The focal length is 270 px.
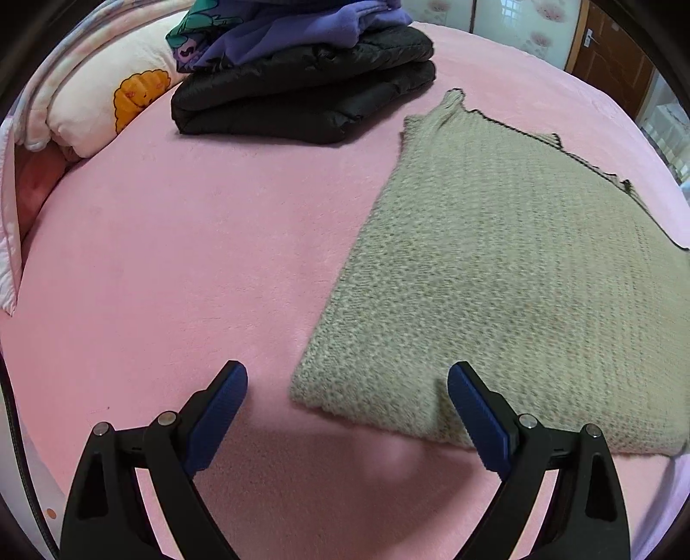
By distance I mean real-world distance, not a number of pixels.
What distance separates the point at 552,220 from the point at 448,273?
0.113 meters

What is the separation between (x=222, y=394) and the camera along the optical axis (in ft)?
0.283

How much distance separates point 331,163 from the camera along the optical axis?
0.207m

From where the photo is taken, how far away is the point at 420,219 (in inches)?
6.19

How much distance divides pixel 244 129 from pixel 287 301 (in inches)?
8.02

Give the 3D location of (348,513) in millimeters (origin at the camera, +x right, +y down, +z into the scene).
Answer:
(3, 116, 103)

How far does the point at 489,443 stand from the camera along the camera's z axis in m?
0.066

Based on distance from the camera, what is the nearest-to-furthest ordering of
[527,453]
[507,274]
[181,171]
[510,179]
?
[527,453]
[507,274]
[510,179]
[181,171]

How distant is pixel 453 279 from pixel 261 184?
0.547 feet

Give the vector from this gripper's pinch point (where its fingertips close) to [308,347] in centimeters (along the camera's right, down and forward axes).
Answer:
(-1.7, -0.7, 0.3)

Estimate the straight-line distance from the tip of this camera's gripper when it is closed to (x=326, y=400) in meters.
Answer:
0.021

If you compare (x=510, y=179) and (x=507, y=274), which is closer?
(x=507, y=274)

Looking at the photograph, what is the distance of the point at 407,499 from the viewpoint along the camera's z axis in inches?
4.07

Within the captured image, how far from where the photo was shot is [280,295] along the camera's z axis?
0.157m

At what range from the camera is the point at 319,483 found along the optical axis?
111 millimetres

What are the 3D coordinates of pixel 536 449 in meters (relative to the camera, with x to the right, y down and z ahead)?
(0.055, 0.045, 0.050)

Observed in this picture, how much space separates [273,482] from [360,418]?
6.2 cm

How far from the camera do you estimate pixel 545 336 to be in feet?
0.389

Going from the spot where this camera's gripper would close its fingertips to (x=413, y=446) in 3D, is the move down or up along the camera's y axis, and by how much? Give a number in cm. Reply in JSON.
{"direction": "down", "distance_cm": 4.4}

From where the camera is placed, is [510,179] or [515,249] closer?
[515,249]

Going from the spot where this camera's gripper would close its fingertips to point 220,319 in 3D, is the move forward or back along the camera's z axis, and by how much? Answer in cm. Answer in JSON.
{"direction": "forward", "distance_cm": 2.3}

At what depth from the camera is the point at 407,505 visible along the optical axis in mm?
101

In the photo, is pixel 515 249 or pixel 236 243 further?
pixel 236 243

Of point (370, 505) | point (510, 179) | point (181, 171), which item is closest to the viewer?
point (370, 505)

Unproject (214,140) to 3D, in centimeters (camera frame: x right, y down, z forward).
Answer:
(-14.9, -17.6, 24.3)

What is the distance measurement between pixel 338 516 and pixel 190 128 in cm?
39.3

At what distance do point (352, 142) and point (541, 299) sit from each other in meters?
0.204
